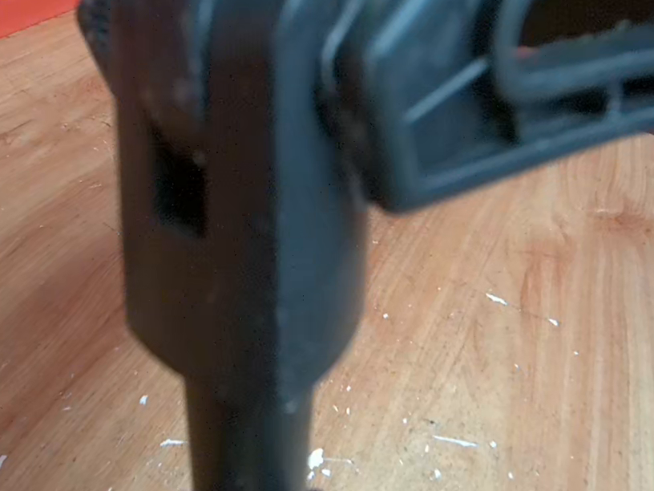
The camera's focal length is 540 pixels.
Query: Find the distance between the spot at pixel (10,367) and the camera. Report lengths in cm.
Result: 26.1 centimeters.
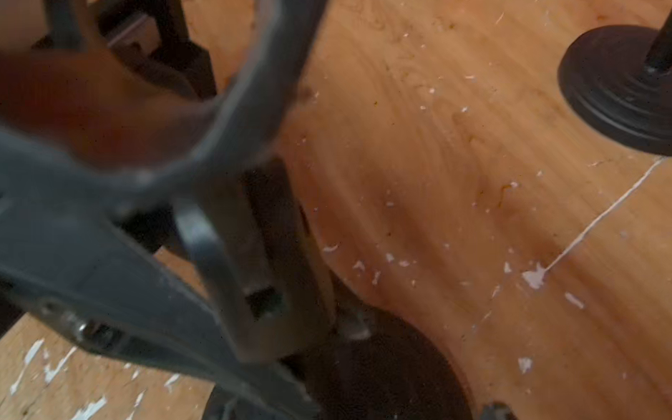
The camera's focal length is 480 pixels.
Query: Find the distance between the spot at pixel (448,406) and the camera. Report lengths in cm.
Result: 20.7 centimeters.
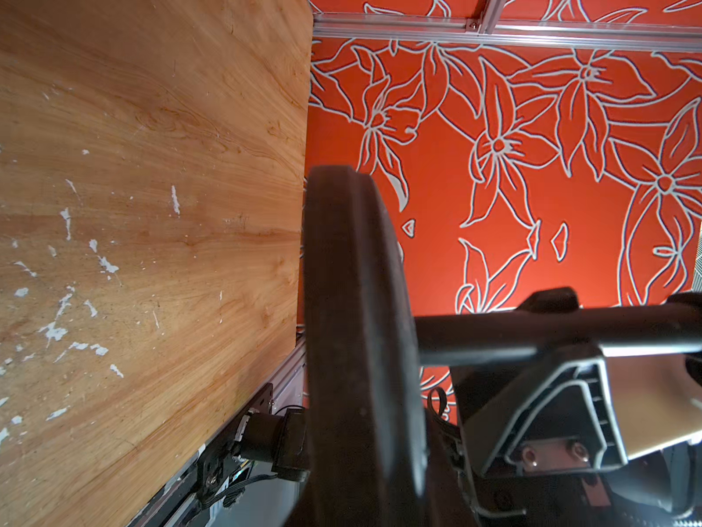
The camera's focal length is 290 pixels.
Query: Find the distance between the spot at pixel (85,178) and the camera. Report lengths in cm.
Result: 24.3 centimeters.
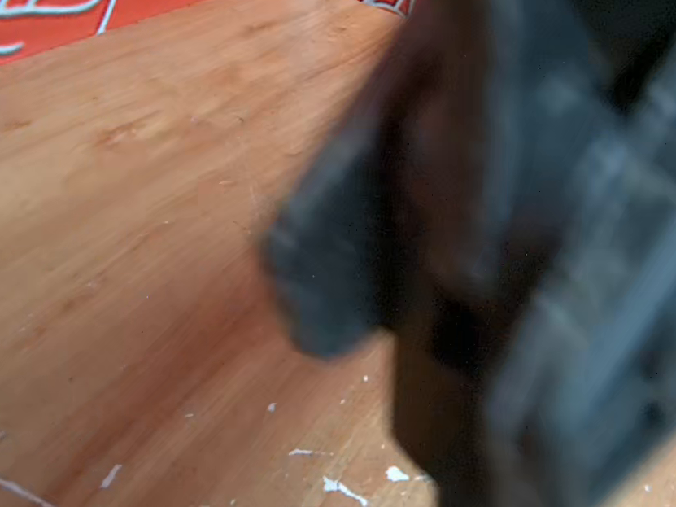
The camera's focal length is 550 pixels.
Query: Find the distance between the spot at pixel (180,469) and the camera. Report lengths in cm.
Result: 25.1 centimeters.
